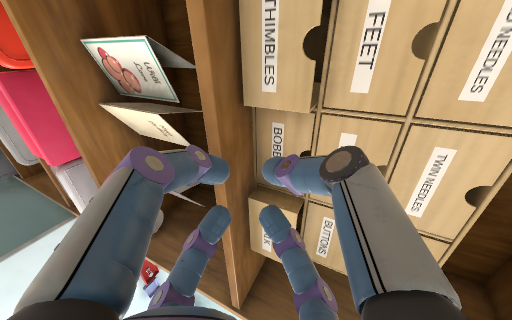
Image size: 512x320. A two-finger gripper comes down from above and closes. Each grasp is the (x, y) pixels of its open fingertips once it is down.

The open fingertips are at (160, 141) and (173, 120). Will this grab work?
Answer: Yes

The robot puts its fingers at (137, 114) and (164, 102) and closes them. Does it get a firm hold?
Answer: No

